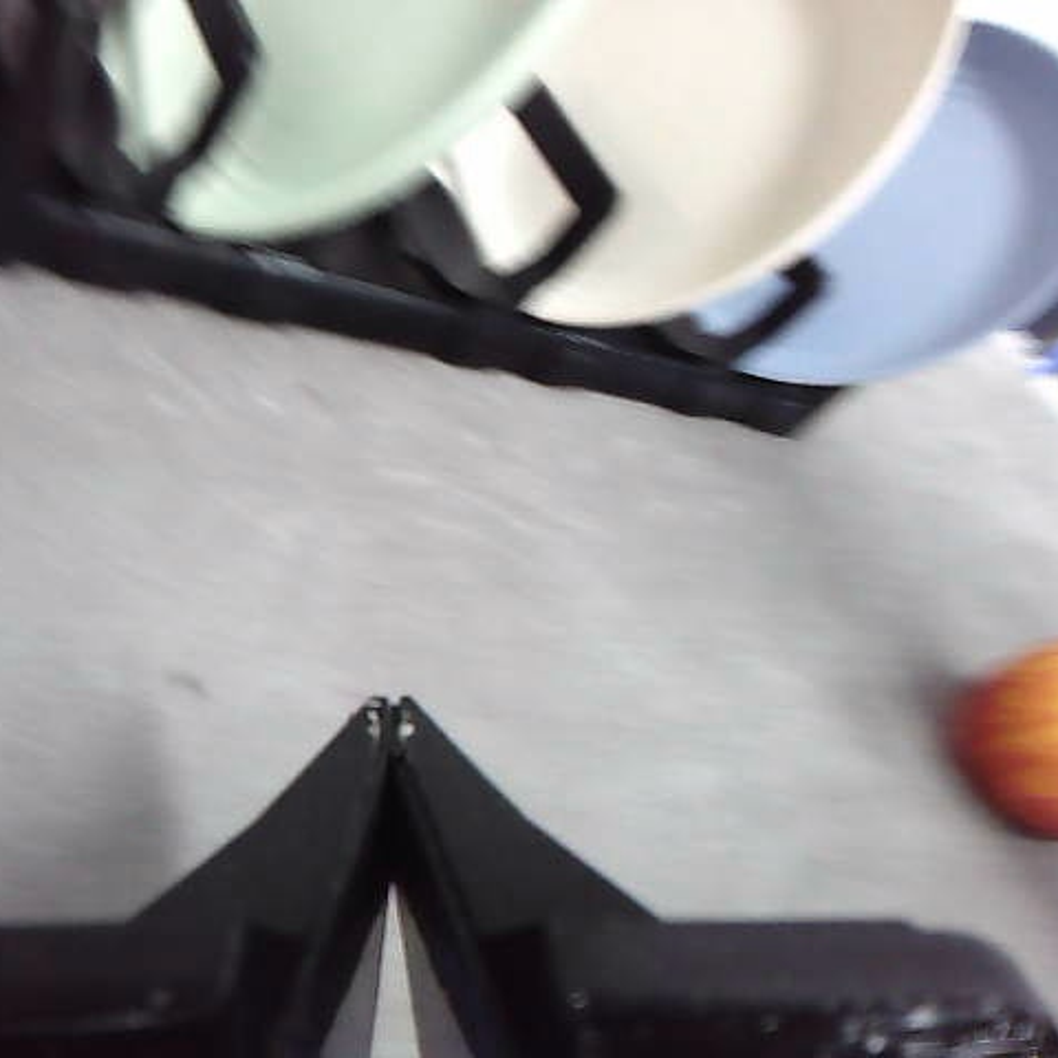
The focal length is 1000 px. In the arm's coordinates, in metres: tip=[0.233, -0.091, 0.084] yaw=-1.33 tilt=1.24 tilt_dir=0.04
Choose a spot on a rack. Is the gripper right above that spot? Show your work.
Rack: pixel (395, 309)
Where the gripper would land: (163, 969)
Gap right in the picture ≈ 0.034 m
Gap up in the picture ≈ 0.223 m
Picture right, in the arm's axes = (cos(yaw), sin(yaw)) = (cos(-1.33), sin(-1.33)) = (0.238, -0.971)
Picture up, in the arm's axes = (-sin(yaw), cos(yaw)) = (0.971, 0.238)
Move = gap right · picture right + gap up · picture up = 0.034 · (0.238, -0.971) + 0.223 · (0.971, 0.238) = (0.225, 0.020) m
New position = tip + move = (0.233, -0.091) + (0.225, 0.020) = (0.458, -0.071) m
Distance to move = √(0.225² + 0.020²) = 0.226 m
Lined up (within 0.02 m)? 0.226 ≥ 0.02, so no
